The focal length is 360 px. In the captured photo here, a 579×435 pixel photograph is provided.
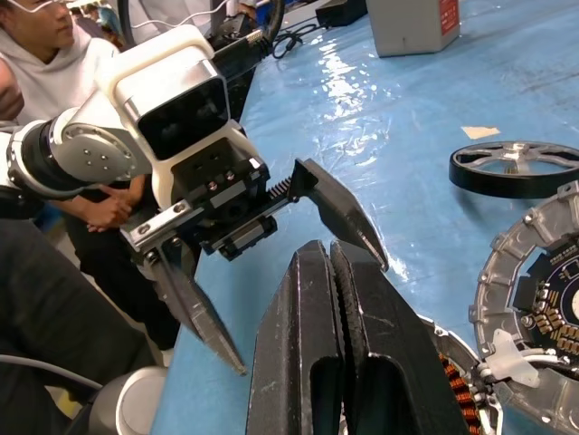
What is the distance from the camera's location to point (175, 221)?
0.180 meters

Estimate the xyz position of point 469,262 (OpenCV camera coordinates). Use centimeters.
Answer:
(11.9, 2.9, 22.9)

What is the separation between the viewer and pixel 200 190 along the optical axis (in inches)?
7.16

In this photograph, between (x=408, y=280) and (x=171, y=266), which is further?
(x=408, y=280)

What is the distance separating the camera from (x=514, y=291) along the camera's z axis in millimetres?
151

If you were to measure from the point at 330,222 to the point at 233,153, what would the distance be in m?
0.064

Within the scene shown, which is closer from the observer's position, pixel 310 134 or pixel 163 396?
pixel 163 396

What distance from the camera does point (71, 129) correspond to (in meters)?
0.242

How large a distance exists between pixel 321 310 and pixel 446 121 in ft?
1.184

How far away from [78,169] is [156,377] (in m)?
0.229

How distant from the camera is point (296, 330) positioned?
0.064 meters

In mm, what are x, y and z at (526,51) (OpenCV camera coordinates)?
(289, -198, 421)

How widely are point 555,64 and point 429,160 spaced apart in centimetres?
19.3

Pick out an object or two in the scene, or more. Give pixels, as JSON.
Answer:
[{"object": "person", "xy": [53, 63]}]

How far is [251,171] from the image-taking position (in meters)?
0.189

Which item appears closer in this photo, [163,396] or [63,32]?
[163,396]

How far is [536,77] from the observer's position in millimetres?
370

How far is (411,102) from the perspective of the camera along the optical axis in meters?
0.429
